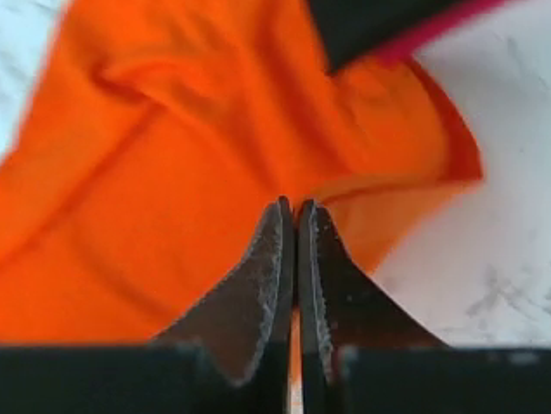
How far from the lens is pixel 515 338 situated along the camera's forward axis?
29.2cm

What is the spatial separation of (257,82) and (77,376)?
33.0 cm

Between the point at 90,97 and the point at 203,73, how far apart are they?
0.086 m

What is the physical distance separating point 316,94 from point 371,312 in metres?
0.262

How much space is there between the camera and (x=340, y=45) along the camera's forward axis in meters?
0.282

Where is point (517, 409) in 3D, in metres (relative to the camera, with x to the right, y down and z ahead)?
(0.012, 0.010, 0.033)

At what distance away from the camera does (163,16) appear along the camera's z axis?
15.98 inches

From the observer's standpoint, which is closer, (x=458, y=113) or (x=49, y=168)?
(x=458, y=113)

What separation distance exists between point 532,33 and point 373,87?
0.077 metres

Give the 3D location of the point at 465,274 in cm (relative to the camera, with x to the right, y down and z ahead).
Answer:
(8.5, 3.0, 30.4)

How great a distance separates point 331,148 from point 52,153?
0.681 ft

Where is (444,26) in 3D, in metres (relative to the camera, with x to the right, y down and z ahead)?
(0.078, -0.083, 0.304)

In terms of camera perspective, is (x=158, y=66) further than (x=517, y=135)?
Yes

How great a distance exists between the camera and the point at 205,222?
37.7 centimetres

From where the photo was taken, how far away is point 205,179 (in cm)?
37.9

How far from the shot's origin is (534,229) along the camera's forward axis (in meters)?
0.289

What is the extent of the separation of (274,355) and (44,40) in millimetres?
447

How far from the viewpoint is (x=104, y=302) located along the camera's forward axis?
0.414 meters

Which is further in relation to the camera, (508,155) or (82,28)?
(82,28)

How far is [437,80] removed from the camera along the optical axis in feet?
1.030

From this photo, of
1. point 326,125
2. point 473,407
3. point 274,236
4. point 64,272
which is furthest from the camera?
point 64,272

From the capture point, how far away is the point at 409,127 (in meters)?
0.307

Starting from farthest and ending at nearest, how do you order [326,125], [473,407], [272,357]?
[326,125]
[272,357]
[473,407]
